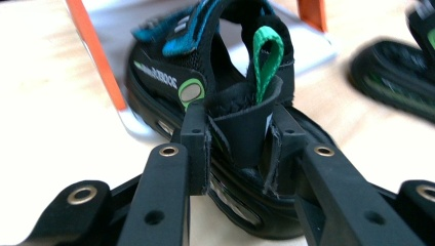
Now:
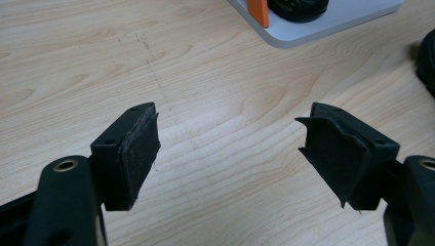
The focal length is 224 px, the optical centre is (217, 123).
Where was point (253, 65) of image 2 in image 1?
hidden
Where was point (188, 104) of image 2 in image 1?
out of view
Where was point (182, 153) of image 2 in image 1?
out of view
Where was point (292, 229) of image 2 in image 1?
out of view
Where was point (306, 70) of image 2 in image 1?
hidden
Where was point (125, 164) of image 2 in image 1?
on the gripper
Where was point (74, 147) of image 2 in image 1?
out of view
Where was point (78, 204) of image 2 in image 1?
on the gripper
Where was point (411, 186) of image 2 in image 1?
on the gripper
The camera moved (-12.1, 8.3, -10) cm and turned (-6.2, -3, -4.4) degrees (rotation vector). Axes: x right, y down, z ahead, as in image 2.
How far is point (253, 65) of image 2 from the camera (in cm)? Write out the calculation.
In image 1: hidden, so can't triangulate
Depth ≈ 25.2 cm
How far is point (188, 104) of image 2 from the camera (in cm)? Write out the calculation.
In image 1: out of view, so can't triangulate
Depth ≈ 21.8 cm
